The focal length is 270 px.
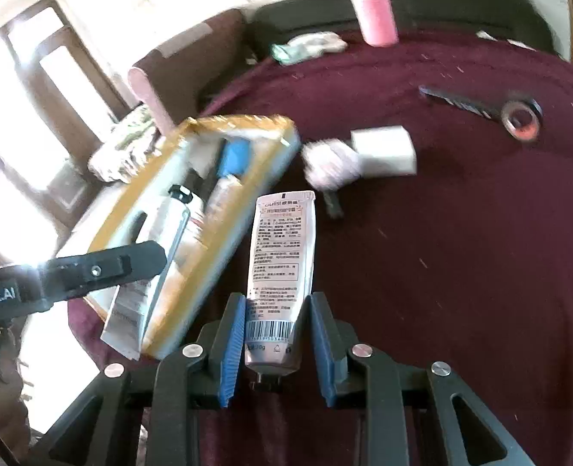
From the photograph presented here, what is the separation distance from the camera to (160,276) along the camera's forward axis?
132mm

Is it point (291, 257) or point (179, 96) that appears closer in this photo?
point (291, 257)

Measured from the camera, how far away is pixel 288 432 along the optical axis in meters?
0.139

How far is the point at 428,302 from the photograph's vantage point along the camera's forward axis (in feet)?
0.542

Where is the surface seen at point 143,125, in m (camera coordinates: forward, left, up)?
(1.781, 1.140, 0.870)

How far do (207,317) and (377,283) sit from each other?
14.2 cm

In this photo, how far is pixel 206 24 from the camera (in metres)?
1.214

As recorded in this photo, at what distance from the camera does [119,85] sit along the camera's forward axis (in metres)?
2.361

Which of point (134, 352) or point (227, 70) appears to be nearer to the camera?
point (134, 352)

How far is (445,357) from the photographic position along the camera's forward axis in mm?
139

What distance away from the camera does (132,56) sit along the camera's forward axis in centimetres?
199.0

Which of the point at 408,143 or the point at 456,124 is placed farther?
the point at 456,124

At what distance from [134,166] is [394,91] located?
1.966m

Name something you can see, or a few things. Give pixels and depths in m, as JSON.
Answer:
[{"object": "white tube", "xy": [282, 252], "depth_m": 0.132}]

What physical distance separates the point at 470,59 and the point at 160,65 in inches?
52.66

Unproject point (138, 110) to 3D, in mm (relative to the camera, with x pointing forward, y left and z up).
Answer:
(1938, 1330, 1112)

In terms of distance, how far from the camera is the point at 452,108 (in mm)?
272

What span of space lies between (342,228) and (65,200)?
3.205m
